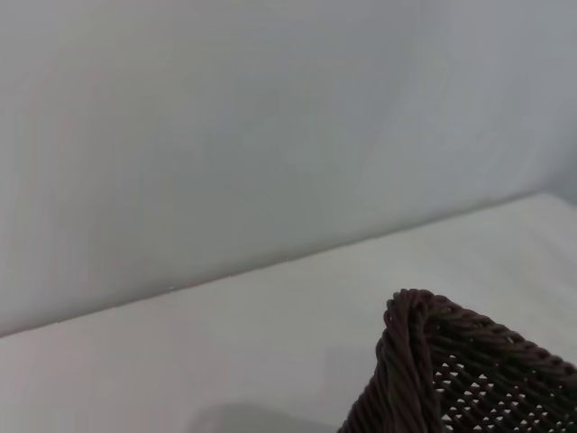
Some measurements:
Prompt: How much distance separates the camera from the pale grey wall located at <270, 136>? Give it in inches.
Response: 15.8 inches

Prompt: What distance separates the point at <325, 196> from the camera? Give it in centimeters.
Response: 49.1 centimeters

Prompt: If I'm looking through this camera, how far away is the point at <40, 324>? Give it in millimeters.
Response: 377 millimeters

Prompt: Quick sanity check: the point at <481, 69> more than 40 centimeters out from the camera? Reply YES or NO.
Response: YES

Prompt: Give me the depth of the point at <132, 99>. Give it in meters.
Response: 0.317 meters

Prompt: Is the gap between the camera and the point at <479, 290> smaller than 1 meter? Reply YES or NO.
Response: YES

